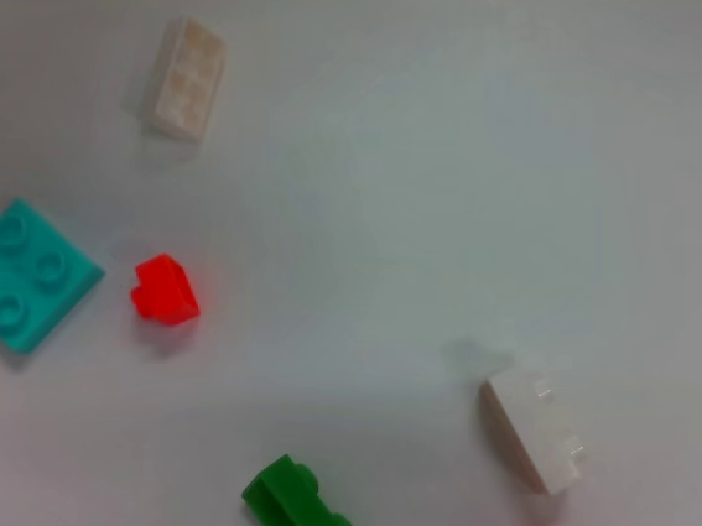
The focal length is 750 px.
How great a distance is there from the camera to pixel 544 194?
0.215m

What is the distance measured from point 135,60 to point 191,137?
0.033 metres

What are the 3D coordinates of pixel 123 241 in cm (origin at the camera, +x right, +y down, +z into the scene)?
(-6.6, -0.6, 22.0)

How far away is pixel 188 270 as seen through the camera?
0.216 meters

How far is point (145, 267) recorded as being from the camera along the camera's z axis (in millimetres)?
202

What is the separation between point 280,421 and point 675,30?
0.160 meters

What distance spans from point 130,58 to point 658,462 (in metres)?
0.189

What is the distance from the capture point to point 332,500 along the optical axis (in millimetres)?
200

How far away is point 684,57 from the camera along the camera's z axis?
0.725ft

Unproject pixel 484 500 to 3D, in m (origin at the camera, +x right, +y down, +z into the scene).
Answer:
(0.035, 0.062, 0.198)

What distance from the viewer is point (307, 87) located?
22.7 cm

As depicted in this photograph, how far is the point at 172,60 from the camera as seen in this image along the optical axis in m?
0.214

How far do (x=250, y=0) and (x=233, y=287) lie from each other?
0.296ft

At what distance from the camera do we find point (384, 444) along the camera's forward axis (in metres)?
0.202

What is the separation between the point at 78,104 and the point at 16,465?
0.106 meters

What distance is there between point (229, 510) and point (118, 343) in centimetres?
5.6

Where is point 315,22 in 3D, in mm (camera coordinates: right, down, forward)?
(-11, -73, 232)

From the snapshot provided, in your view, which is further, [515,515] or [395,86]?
[395,86]

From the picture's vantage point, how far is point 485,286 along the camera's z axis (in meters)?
0.210
